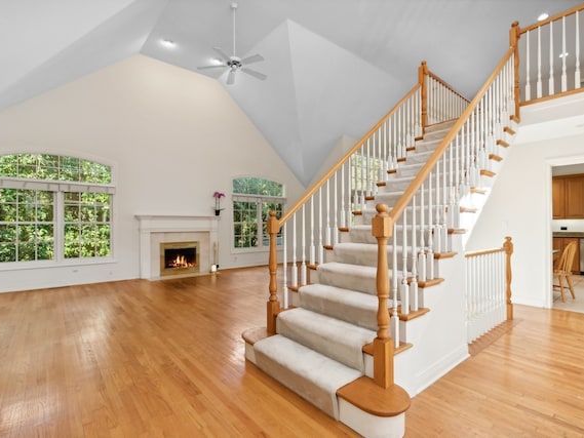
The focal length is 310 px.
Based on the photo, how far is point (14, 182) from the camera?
5.44 meters

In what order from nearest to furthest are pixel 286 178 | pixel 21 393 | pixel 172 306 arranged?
1. pixel 21 393
2. pixel 172 306
3. pixel 286 178

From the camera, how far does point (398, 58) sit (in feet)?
21.3

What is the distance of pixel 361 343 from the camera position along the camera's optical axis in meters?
2.10

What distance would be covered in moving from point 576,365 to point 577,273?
5.86 m

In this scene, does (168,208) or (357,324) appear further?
(168,208)

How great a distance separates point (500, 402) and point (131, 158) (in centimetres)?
708

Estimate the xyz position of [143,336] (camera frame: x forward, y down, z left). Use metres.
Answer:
(3.28, 1.24, 1.56)

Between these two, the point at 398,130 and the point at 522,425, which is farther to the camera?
the point at 398,130

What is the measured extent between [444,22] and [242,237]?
6.41 m

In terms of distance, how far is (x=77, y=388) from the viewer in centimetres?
228

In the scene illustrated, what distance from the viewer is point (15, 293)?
529 cm

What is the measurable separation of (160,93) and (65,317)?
5067mm

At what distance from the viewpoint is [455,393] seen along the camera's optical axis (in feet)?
7.15

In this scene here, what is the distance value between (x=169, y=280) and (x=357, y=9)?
614cm

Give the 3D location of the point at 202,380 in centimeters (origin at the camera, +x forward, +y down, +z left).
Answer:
(239, 124, 69)

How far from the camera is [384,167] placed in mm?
4535

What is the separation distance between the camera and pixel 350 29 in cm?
560

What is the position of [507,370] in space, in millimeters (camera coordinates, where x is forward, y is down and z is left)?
(2507, 1238, -1755)

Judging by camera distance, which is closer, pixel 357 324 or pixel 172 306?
pixel 357 324

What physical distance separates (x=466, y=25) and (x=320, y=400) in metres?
6.51

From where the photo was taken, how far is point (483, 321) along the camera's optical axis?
10.7 ft

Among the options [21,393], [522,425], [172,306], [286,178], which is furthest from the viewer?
[286,178]
